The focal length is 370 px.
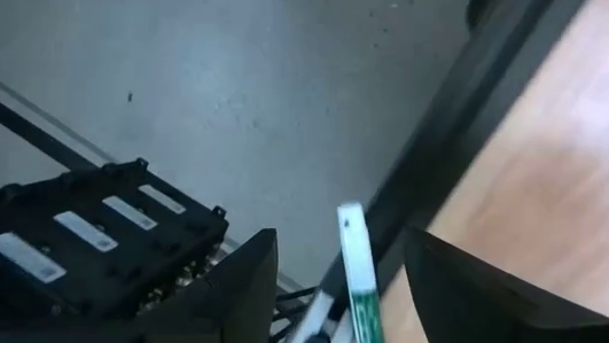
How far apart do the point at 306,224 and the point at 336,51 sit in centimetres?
42.9

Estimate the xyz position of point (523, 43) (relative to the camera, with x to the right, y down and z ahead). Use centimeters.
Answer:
(6.2, -3.6, 10.4)

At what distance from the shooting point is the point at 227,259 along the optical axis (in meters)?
0.085

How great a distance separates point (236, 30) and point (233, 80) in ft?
0.393

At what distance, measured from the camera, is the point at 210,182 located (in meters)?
1.007

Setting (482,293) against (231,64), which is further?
(231,64)

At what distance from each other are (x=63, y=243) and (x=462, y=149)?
23.1 cm

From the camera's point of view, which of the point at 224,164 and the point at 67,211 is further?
the point at 224,164

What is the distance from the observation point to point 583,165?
10.7cm

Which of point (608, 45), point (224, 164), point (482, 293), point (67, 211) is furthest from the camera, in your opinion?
point (224, 164)

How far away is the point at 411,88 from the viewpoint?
819 millimetres

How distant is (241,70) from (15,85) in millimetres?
780

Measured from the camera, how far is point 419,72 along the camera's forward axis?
31.83 inches

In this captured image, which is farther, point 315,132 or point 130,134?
point 130,134

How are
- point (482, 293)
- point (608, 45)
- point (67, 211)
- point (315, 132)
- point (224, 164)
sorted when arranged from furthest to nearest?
point (224, 164)
point (315, 132)
point (67, 211)
point (608, 45)
point (482, 293)

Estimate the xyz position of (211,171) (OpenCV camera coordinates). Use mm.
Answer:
(-249, 0, 1000)

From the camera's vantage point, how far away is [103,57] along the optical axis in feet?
3.379

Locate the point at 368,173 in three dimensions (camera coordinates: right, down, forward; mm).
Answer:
(152, 6, 885)

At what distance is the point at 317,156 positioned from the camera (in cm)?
90.9

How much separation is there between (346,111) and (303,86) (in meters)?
0.120

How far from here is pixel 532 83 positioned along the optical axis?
0.106m

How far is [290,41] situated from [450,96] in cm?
81.1

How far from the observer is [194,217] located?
31.6 centimetres
